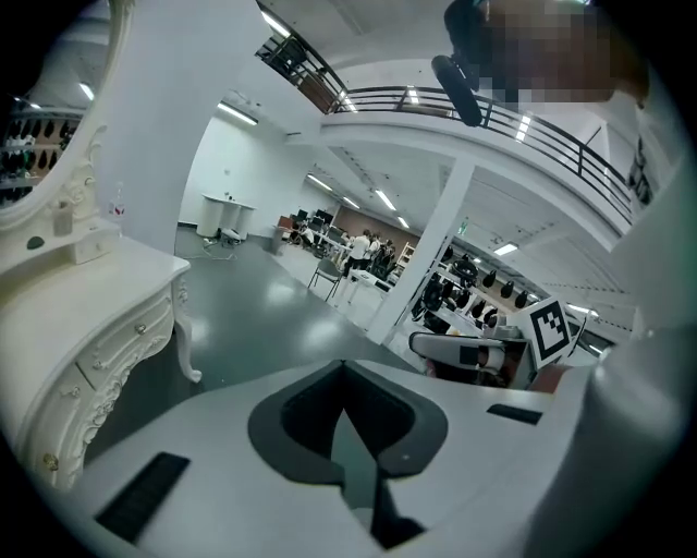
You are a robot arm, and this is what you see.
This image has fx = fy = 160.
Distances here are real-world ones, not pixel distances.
What's the spatial distance between pixel (237, 347) and pixel (456, 186)? Answer: Around 255cm.
For this image, determine the depth of pixel (278, 303). Answer: Around 186cm.
Between pixel (456, 186) and pixel (345, 208), which is at greater depth? Answer: Pixel (345, 208).
Between pixel (379, 315) and pixel (237, 347), what's closest to the camera? Answer: Pixel (237, 347).
What is the distance between the camera and pixel (243, 147)? Answer: Around 249cm.
What's the camera depth reading for pixel (253, 162)? Answer: Around 283cm.
